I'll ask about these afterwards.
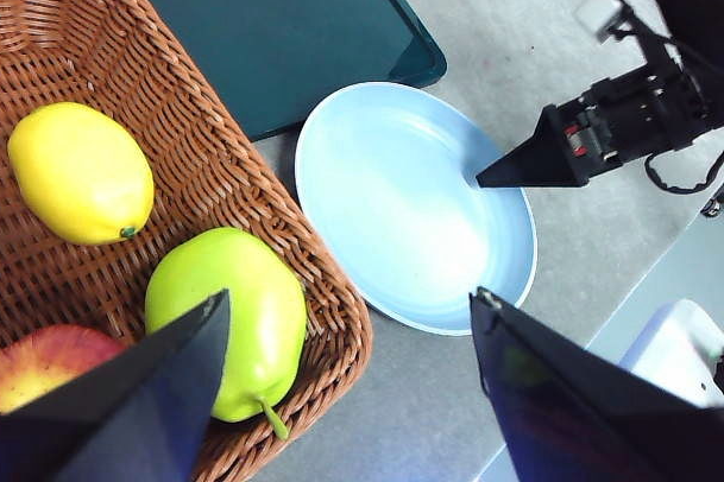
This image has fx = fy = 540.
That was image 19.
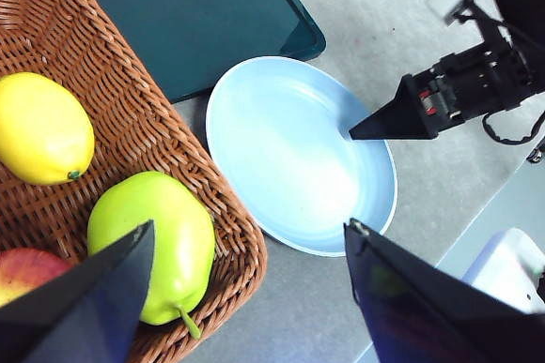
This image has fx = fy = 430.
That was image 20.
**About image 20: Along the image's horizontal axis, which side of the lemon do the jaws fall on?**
right

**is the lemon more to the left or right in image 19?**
left

